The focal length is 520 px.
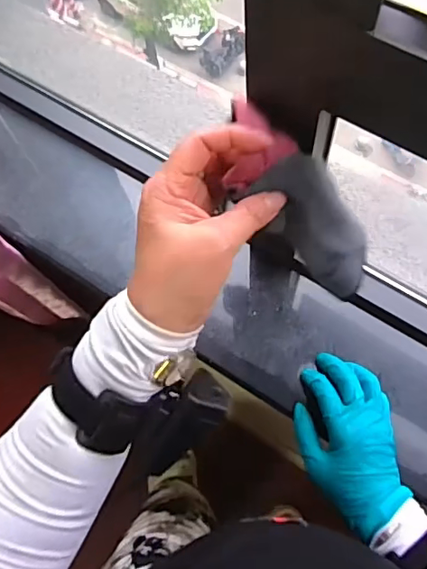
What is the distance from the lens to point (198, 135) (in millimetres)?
299

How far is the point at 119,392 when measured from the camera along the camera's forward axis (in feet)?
1.06

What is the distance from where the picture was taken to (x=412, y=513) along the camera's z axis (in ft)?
1.61

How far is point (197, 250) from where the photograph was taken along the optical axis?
0.962 feet

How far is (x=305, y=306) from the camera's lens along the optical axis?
1.936ft

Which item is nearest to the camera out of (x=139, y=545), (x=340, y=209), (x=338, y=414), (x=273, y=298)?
(x=340, y=209)

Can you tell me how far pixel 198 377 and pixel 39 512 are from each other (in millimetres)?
114

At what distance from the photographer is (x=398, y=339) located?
0.57m

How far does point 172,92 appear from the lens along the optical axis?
734mm

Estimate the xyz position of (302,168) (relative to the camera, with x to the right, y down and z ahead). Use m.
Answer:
(0.059, -0.078, 0.326)

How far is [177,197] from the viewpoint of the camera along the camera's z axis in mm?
303

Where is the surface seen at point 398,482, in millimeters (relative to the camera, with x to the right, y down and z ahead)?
(179, 181, 516)

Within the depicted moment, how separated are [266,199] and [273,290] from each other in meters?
0.29

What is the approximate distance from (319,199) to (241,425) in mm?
1140

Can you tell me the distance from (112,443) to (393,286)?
36.7cm

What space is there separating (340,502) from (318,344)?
0.15 m

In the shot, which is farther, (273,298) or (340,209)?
(273,298)

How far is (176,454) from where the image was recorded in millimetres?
1431

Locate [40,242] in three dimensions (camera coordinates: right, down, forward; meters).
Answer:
(-0.200, -0.058, 0.640)

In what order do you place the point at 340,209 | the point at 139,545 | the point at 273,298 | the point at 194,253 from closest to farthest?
the point at 194,253 < the point at 340,209 < the point at 273,298 < the point at 139,545

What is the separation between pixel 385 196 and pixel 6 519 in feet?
1.75

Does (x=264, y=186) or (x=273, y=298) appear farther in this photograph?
(x=273, y=298)
